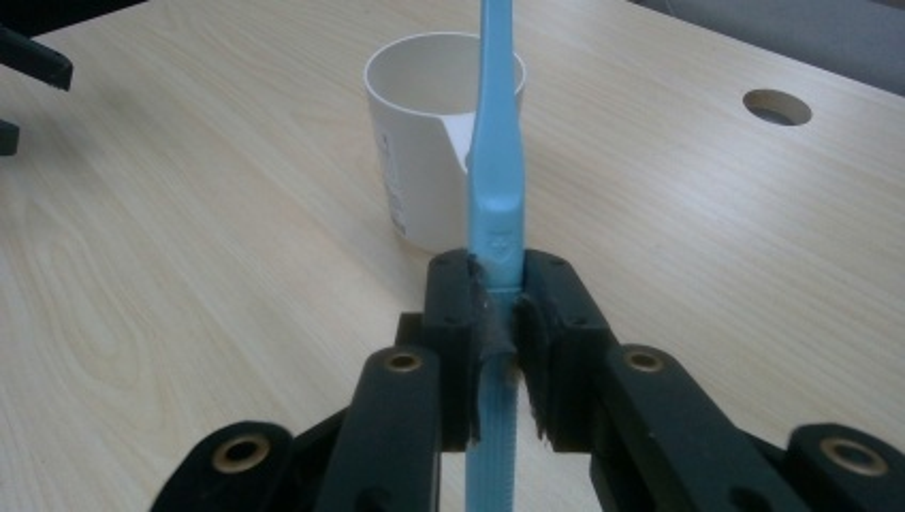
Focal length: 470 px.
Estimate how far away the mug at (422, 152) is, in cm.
24.5
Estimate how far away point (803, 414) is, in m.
0.213
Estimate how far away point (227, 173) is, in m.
0.311
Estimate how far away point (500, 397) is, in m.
0.095
